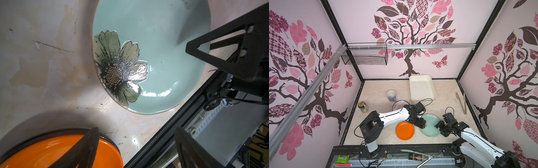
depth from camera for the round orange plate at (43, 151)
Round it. 11 cm
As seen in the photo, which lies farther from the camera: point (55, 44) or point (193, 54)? Point (193, 54)
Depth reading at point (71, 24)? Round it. 11 cm
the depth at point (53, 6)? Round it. 10 cm
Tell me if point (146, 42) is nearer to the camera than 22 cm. Yes
